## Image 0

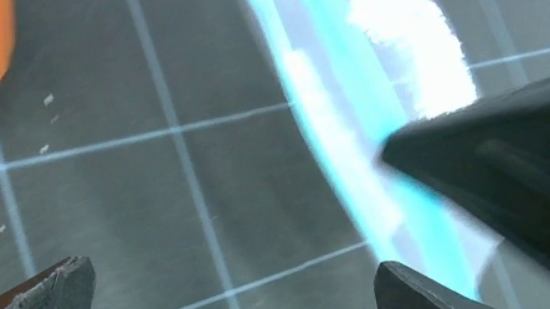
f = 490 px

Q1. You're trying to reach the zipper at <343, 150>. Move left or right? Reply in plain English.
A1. With respect to the fingers, the zipper at <343, 150> is located on the right.

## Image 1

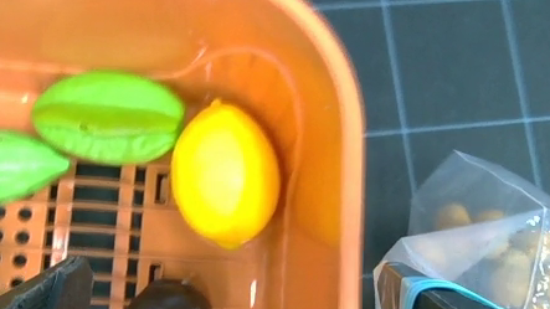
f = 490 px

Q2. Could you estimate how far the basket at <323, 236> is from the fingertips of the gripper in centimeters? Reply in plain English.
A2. The distance separating the basket at <323, 236> from the fingertips is 7.7 cm.

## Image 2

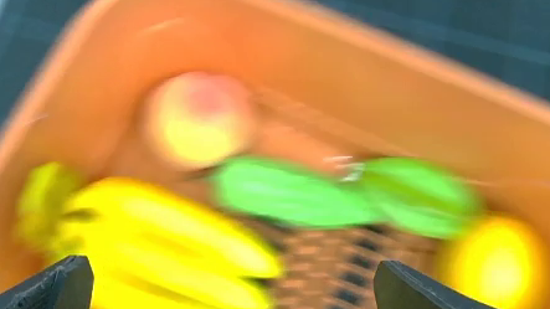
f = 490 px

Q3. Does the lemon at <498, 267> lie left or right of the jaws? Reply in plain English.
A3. Horizontally, the lemon at <498, 267> is offset from the gripper to the right.

